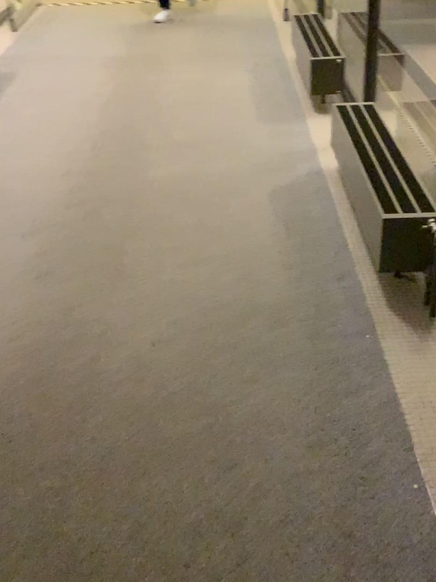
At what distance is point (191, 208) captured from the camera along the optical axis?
3209mm

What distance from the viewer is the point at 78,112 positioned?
4.33 m

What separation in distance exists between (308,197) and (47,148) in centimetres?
148

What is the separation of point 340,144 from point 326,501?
158 centimetres

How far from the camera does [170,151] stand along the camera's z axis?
3763 mm

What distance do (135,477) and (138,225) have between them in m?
1.38

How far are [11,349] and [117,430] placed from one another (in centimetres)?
55

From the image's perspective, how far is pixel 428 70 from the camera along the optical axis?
4.45 meters

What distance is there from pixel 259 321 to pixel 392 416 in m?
0.59

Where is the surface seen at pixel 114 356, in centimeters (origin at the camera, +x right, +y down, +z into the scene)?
(-32, 20, 235)

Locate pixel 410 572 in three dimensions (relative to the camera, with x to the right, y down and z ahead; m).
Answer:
(0.41, 0.60, 1.64)

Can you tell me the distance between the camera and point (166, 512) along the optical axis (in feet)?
6.00

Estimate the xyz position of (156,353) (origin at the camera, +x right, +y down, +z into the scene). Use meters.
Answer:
(-0.19, 0.19, 2.35)

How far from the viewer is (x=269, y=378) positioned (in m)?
2.22

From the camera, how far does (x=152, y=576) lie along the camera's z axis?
5.53 ft

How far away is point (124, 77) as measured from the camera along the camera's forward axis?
486cm

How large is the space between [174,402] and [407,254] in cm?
92

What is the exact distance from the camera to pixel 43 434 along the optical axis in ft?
6.82
